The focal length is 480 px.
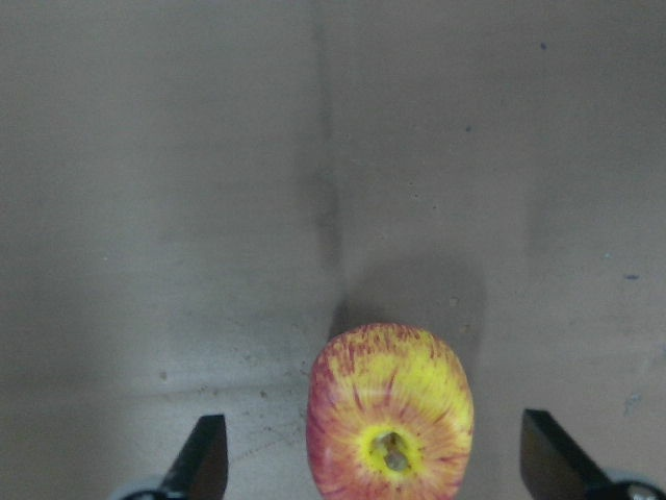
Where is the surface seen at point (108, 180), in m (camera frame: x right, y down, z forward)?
(-0.100, -0.028, 0.208)

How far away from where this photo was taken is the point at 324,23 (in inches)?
8.01

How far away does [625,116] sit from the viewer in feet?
0.688

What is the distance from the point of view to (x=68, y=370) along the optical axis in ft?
0.709

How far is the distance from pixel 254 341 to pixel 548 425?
0.417 ft

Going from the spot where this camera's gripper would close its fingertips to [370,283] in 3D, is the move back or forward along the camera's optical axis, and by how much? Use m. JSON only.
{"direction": "forward", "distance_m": 0.055}

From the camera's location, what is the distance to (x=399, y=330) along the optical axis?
177mm

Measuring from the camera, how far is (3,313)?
213mm

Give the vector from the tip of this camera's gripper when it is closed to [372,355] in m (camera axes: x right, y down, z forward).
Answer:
(0.000, -0.022, 0.006)

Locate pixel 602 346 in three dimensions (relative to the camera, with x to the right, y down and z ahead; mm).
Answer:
(121, 46, 220)

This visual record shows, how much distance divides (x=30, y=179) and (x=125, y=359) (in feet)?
0.290

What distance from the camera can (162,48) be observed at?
20.2 centimetres

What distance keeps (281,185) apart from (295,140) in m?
0.021

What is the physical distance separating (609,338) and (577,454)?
0.396 ft

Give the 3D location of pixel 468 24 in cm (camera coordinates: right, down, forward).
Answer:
(5.5, -9.5, 20.5)

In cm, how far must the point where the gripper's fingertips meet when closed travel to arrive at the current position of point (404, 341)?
3.1

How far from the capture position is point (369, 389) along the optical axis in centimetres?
15.7

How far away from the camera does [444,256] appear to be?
0.214 metres

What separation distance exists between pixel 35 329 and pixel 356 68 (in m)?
0.182

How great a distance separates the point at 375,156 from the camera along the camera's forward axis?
20.9cm

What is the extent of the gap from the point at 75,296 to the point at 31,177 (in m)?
0.055

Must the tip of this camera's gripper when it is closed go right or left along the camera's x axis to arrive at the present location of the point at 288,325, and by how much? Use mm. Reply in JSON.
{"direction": "left", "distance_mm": 33}
